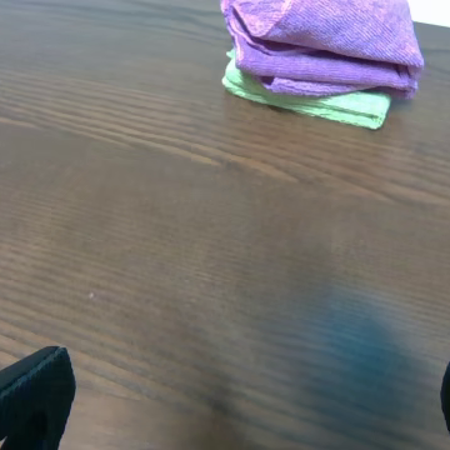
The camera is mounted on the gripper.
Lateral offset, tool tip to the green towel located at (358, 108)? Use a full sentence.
For the fingers to line up with the green towel located at (358, 108), the hand should shift 90 millimeters to the right.
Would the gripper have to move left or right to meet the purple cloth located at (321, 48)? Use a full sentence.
With the gripper as reference, the purple cloth located at (321, 48) sits to the right.
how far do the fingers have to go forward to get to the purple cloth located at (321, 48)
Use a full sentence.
Projected onto the approach axis, the distance from the fingertips to the purple cloth located at (321, 48) comes to 275 millimeters.
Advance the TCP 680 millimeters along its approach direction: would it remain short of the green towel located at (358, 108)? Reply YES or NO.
NO
